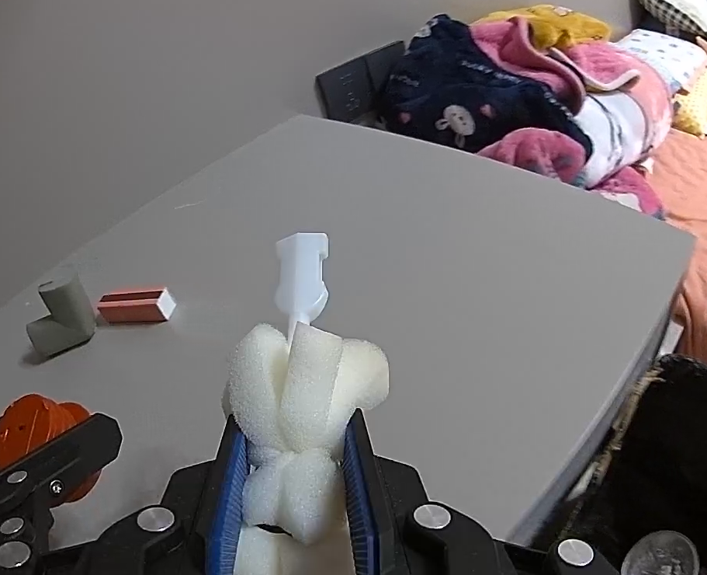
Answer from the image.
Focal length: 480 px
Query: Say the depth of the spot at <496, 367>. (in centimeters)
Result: 25.2 centimeters.
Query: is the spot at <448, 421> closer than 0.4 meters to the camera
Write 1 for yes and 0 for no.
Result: 1
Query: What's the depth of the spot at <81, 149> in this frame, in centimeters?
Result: 43.2 centimeters.
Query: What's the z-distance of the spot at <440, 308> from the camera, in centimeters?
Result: 29.3 centimeters.
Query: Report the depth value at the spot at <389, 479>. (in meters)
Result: 0.091 meters.
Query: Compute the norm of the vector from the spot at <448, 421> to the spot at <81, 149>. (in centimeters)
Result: 44.5 centimeters.
